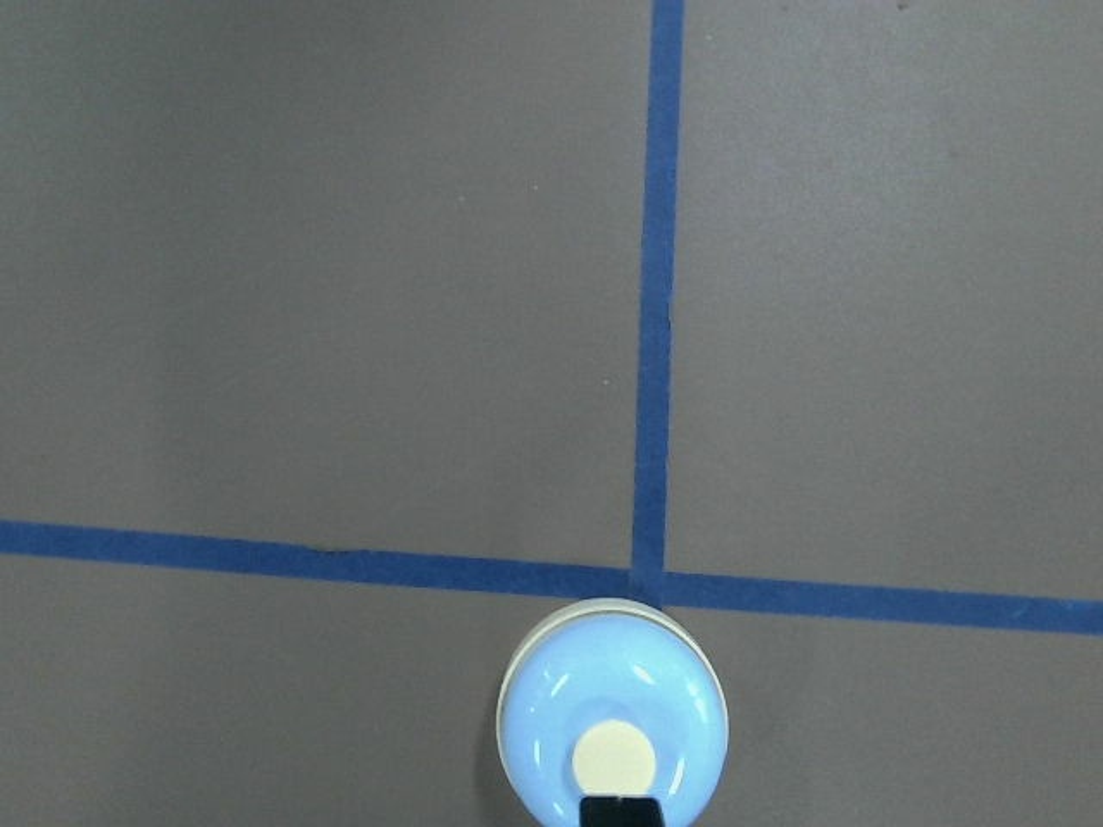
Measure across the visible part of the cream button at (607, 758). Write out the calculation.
Real span ≈ 1.9 cm
Opposite edges: (573, 758), (655, 758)
Apparent span = 655 - 573 = 82 px
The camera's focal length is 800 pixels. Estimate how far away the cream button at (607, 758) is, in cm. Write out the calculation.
Depth = focal length * real span / apparent span = 800 * 1.9 / 82 = 18.5 cm
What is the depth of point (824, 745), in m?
0.229
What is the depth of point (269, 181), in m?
0.247
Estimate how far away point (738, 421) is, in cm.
23.7
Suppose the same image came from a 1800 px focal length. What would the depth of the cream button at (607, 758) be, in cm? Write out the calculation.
Depth = focal length * real span / apparent span = 1800 * 1.9 / 82 = 41.7 cm
